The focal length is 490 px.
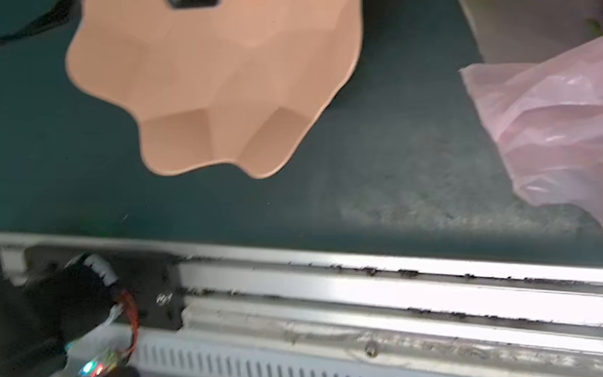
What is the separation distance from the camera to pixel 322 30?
1.160ft

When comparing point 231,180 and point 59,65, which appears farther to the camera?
point 59,65

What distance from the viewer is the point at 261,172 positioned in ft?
1.136

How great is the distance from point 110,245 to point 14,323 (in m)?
0.119

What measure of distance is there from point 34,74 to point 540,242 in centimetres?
49.7

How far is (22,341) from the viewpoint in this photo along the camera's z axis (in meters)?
0.418

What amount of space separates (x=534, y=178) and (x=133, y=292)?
1.356 feet

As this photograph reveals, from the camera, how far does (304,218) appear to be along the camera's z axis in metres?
0.420

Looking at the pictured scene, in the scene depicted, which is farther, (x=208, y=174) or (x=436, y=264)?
(x=208, y=174)

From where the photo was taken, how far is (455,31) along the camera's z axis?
12.53 inches

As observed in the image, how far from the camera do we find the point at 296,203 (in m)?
0.419

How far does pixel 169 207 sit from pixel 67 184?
0.431 feet

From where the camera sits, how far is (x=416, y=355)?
40.0cm

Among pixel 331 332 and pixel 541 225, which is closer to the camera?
pixel 541 225

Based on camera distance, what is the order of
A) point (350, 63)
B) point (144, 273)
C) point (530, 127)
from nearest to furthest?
1. point (530, 127)
2. point (350, 63)
3. point (144, 273)

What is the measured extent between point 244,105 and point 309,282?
0.149 m

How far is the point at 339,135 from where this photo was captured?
38.3 centimetres

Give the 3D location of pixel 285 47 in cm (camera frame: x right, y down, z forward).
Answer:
(-1.0, -10.3, 37.6)

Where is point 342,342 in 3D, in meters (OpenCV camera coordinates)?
(0.037, 0.117, 0.428)

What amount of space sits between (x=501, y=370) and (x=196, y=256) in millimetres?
280

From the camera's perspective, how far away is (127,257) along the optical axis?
504 mm

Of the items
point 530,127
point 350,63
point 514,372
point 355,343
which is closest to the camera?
point 530,127

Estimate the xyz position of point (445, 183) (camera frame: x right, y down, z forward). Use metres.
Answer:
(0.108, -0.005, 0.353)
